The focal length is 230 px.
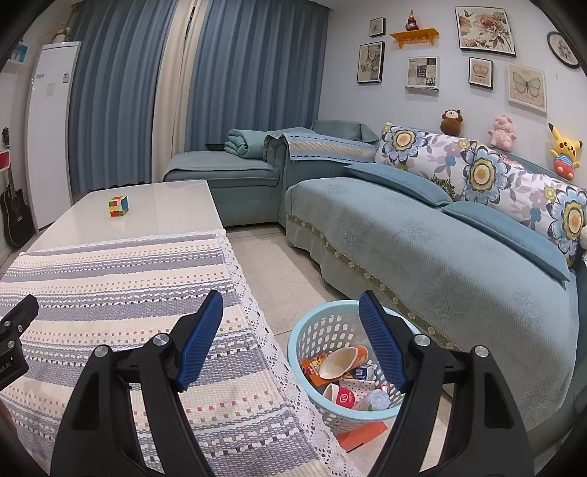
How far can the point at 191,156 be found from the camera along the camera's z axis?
1578 millimetres

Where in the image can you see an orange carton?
(363, 435)

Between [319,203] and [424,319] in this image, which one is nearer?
[424,319]

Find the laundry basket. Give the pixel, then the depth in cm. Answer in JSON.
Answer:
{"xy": [306, 332], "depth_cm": 41.8}

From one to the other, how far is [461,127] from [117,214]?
1856 mm

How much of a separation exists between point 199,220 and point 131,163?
184.4 centimetres

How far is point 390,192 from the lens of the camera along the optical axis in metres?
1.02

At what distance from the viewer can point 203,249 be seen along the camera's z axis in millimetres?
475

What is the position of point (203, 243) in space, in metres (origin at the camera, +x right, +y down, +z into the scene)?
(-0.212, 0.010, 0.504)

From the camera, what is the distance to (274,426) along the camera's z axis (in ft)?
0.55

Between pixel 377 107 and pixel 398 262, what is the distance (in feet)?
5.29

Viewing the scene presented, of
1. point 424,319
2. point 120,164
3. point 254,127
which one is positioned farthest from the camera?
point 254,127

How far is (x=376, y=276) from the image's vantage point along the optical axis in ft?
2.50

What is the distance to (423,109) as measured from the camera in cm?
126.7

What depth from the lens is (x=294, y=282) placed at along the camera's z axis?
1.05m

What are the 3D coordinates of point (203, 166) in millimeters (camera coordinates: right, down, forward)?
(-535, -425, 1223)

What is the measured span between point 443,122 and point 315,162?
91.9 centimetres

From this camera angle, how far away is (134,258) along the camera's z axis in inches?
15.95

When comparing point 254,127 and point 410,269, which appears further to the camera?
point 254,127
